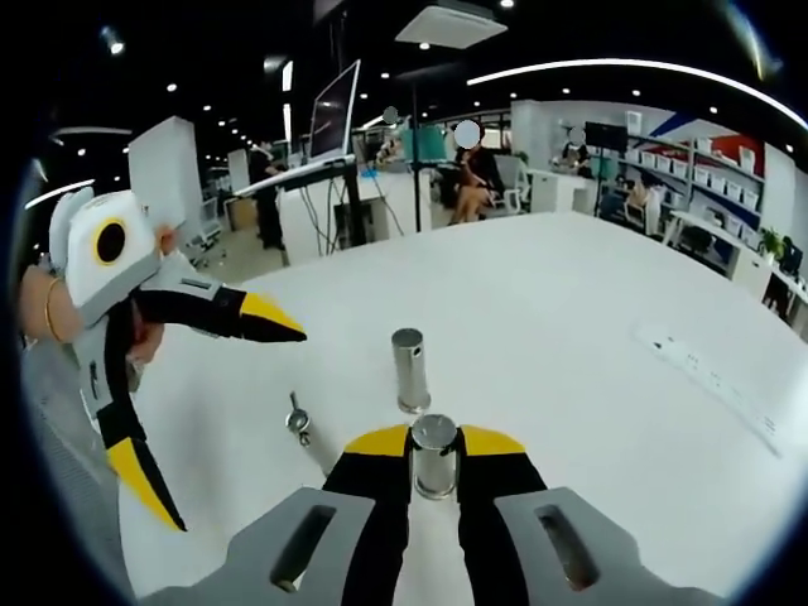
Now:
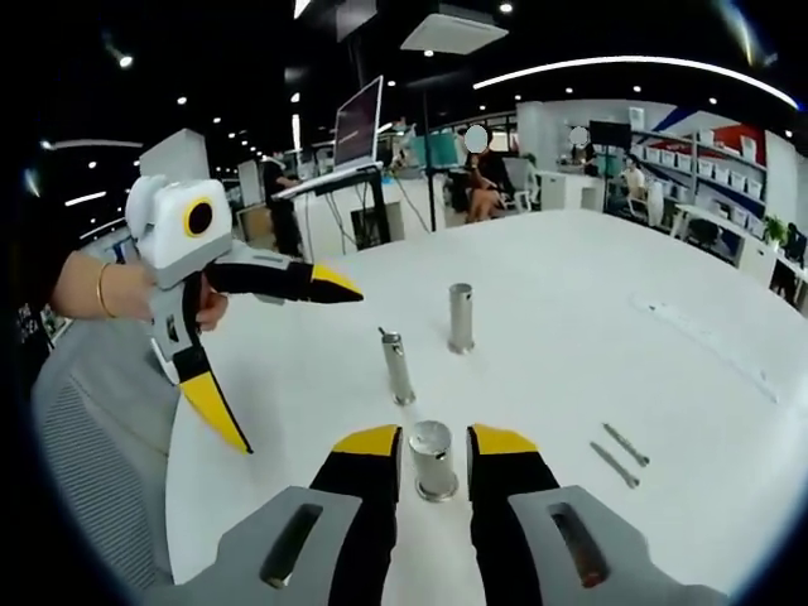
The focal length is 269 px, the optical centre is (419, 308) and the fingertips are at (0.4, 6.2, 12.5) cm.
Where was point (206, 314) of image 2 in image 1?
[139, 350]
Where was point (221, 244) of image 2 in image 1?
[142, 268]
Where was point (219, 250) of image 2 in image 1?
[141, 275]
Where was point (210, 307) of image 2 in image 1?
[143, 339]
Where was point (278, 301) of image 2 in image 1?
[211, 335]
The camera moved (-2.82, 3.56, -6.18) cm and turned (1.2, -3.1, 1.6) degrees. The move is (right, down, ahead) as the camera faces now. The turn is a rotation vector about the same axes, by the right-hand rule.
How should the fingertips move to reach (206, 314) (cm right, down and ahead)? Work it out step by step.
Same point in image 1: (139, 350)
Lens distortion: too large to triangulate
Estimated depth ≈ 17.1 cm
Right of the camera ≈ -17.8 cm
Down from the camera ≈ 0.5 cm
From the fingertips = (right, down, depth) − fingertips = (-17.8, 0.5, 17.1) − (0.4, 6.2, 12.5) = (-18.2, -5.7, 4.6) cm
Between the fingers? no
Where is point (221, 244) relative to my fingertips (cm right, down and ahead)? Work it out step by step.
Same point in image 1: (142, 268)
Lens distortion: too large to triangulate
Estimated depth ≈ 16.0 cm
Right of the camera ≈ -15.2 cm
Down from the camera ≈ -4.9 cm
From the fingertips = (right, down, depth) − fingertips = (-15.2, -4.9, 16.0) − (0.4, 6.2, 12.5) = (-15.6, -11.1, 3.5) cm
Between the fingers? no
